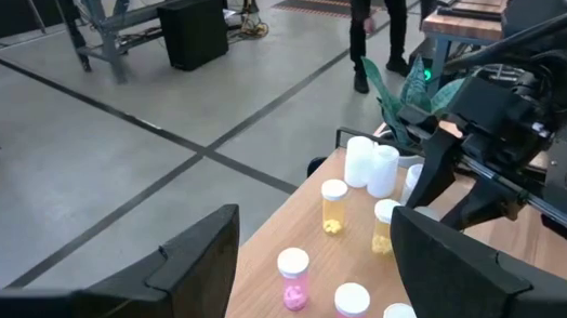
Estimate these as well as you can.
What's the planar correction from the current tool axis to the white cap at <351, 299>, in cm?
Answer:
Right: 3.6 cm, then down: 13.4 cm
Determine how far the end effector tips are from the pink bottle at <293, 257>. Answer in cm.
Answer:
20.0 cm
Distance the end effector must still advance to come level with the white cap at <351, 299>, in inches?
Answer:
4.7 in
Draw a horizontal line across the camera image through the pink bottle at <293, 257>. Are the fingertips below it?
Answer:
No
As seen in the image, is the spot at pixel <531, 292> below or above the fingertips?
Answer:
Below
